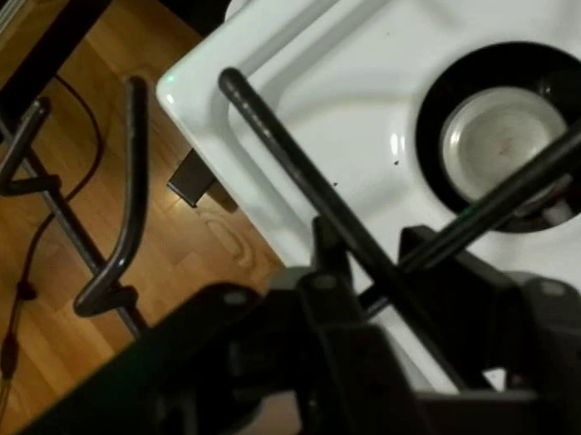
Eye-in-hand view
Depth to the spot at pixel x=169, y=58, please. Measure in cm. ~131.7 cm
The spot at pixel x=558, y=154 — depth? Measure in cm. ~12.7 cm
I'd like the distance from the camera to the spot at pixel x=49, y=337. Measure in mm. ~1397 mm
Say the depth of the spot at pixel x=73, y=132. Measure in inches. ~53.8 in
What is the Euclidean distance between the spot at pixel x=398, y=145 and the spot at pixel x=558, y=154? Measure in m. ~0.211 m
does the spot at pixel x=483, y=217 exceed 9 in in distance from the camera No
